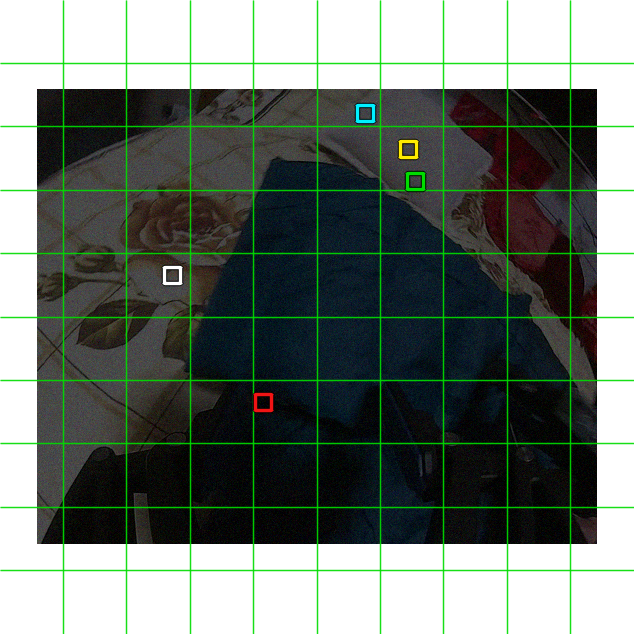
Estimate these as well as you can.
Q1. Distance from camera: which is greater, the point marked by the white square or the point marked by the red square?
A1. the point marked by the white square

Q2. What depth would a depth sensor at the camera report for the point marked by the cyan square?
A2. ~52 cm

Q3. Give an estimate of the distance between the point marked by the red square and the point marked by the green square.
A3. ~61 cm

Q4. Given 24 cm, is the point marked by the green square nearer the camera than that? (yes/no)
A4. no

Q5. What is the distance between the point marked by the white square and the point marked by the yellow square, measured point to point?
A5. ~59 cm

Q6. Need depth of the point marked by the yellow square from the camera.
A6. ~54 cm

